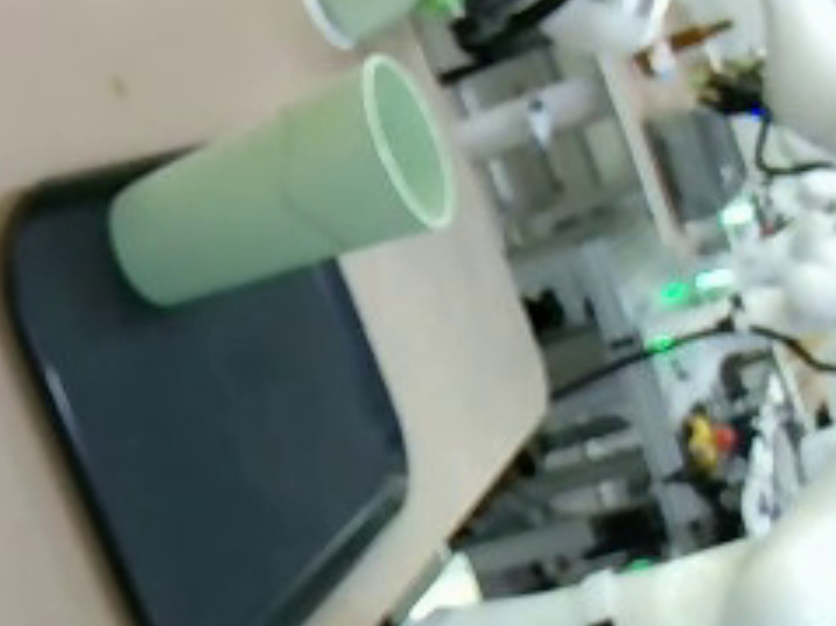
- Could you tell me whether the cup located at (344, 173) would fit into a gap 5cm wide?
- No.
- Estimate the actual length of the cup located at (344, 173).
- 17.3cm.
